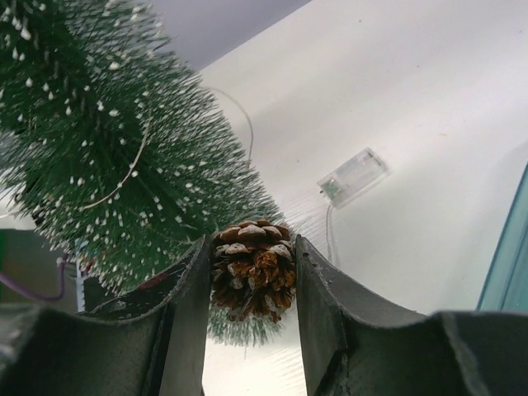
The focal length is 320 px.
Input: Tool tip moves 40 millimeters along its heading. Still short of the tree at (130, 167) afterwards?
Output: No
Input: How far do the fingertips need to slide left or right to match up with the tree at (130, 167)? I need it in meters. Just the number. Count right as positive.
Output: -0.056
